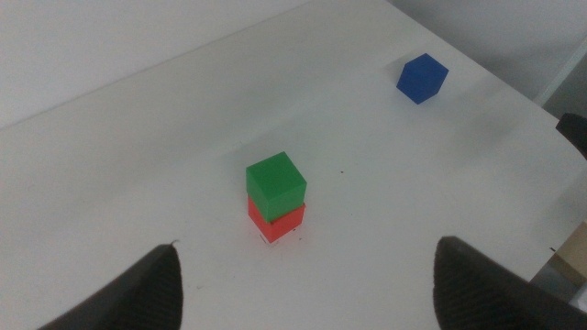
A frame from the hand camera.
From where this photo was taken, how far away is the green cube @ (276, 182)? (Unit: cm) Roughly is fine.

Somewhere near 46 centimeters.

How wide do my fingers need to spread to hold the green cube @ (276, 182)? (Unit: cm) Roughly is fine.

Looks like 7 centimeters.

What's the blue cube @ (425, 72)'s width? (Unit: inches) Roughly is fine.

Somewhere near 3 inches.

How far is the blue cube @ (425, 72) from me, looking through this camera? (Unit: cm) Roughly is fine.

Roughly 64 centimeters from the viewpoint.

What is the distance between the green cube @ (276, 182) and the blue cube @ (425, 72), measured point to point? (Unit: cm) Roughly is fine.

I get 33 centimeters.

